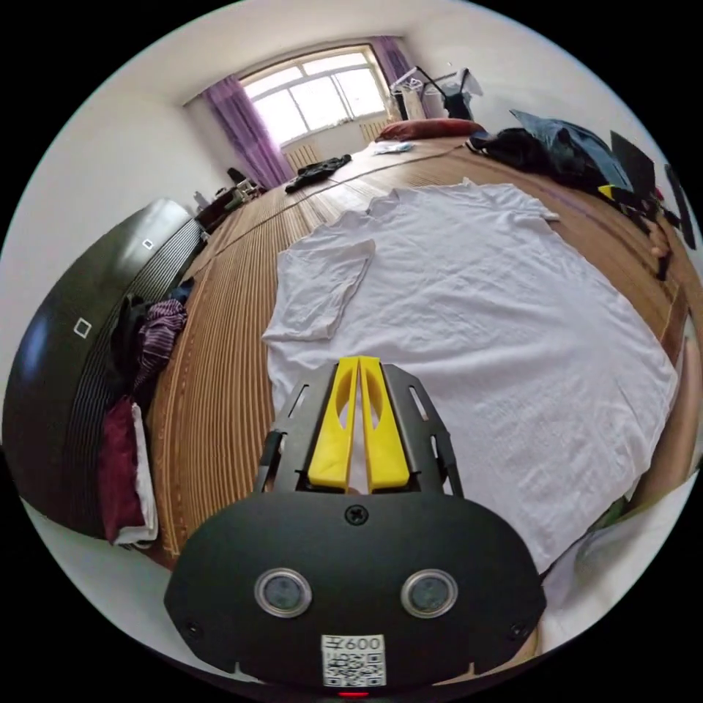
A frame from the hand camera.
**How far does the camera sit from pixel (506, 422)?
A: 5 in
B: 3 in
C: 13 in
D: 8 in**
C

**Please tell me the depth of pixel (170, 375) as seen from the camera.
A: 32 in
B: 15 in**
A

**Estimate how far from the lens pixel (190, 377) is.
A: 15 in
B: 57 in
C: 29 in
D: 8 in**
C

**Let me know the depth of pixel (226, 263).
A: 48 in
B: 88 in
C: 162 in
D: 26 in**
A

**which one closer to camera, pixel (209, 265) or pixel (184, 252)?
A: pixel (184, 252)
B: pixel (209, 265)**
B

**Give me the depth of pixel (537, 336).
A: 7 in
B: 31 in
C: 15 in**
C

